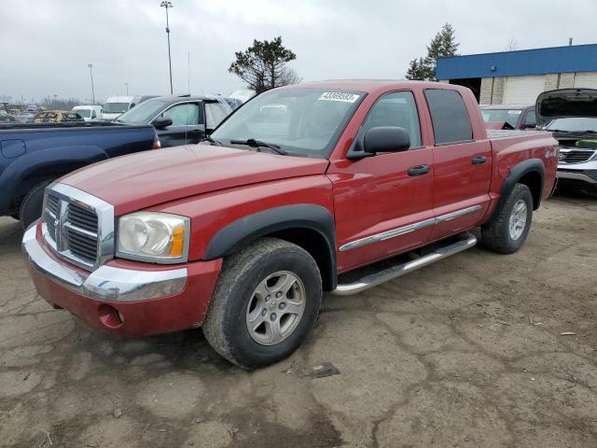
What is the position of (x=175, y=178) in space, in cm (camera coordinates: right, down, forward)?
(-70, -26, 276)

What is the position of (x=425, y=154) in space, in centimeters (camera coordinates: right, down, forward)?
(102, -56, 387)

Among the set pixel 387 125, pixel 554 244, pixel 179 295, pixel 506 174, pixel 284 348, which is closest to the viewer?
pixel 179 295

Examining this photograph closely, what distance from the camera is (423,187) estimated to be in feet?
12.6

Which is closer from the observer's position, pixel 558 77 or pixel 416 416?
pixel 416 416

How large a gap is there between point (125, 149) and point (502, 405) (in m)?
4.56

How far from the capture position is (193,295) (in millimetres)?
2549

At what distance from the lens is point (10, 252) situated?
5305 mm

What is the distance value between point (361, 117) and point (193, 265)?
1.68 metres

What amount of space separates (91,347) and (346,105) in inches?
96.2

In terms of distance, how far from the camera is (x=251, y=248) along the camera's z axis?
2814 mm

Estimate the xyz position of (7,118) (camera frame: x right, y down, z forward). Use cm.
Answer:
(-1687, -615, 2798)

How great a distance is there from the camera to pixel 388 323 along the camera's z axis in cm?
366

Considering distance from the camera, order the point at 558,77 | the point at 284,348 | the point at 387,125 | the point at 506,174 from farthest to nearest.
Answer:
the point at 558,77, the point at 506,174, the point at 387,125, the point at 284,348

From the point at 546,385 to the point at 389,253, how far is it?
1393 mm

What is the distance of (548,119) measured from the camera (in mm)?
9445

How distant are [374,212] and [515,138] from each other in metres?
2.47

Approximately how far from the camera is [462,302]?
13.4 ft

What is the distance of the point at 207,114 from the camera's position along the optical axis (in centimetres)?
832

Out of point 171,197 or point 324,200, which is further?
point 324,200

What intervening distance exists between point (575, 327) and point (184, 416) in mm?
2936

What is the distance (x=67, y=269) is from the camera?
2.75m

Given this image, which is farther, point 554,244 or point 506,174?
point 554,244
